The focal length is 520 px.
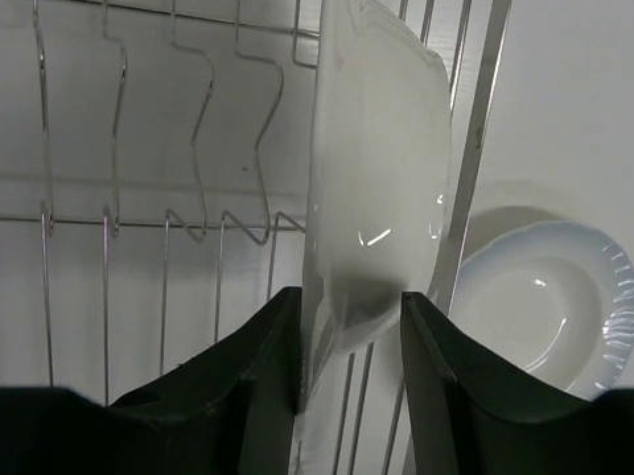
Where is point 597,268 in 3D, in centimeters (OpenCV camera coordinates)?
(20.7, 2.3, 36.8)

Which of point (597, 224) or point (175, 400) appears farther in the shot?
point (597, 224)

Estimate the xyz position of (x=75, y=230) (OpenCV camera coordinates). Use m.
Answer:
(-0.136, -0.004, 0.304)

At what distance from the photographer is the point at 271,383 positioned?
9.8 centimetres

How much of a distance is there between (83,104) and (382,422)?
0.294 m

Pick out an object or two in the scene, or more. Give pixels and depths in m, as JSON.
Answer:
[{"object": "ribbed white plate", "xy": [546, 304], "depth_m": 0.386}]

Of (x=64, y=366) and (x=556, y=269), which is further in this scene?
(x=556, y=269)

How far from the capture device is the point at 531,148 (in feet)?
1.118

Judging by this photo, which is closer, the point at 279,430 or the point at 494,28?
the point at 279,430

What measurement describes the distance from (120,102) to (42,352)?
15.9cm

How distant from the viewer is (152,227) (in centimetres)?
31.1

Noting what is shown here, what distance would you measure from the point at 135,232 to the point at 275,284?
0.090 m

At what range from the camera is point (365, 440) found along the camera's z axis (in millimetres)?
395

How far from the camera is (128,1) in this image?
26.9cm

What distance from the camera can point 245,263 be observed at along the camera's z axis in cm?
33.0

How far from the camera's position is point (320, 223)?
0.125m

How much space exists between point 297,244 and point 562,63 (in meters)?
0.209

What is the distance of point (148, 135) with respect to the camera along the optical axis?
0.293 m
